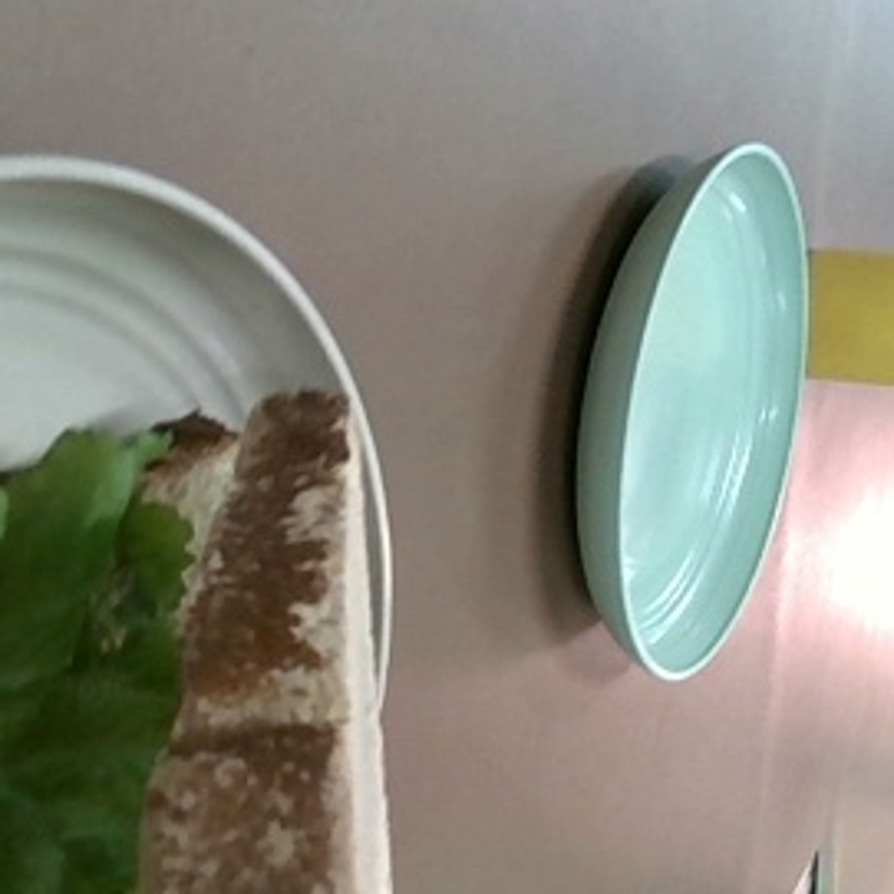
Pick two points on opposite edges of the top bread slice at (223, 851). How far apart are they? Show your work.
Real size ≈ 2.0 cm
Edges: (142, 850), (360, 854)
Apparent size = √((360 - 142)² + (854 - 850)²) = 218 px
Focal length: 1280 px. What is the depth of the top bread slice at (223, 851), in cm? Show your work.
Distance from the camera = focal length × real size / apparent size = 1280 × 2.0 / 218 = 11.7 cm
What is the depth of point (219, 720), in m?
0.129
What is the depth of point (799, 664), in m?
0.775
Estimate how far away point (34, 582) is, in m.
0.183
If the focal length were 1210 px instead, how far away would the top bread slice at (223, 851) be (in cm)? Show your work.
Distance from the camera = focal length × real size / apparent size = 1210 × 2.0 / 218 = 11.1 cm
